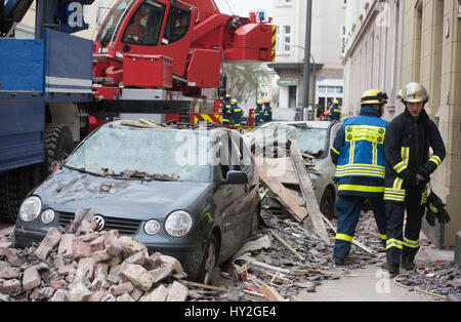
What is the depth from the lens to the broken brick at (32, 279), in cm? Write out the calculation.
Edges: (31, 266), (31, 290)
Physical span across the view ≈ 17.5 cm
Span in pixels = 290 − 266 = 24 px
Focal length ≈ 640 px
Depth = focal length × physical span / span in pixels = 640 × 17.5 / 24 = 466.7 cm
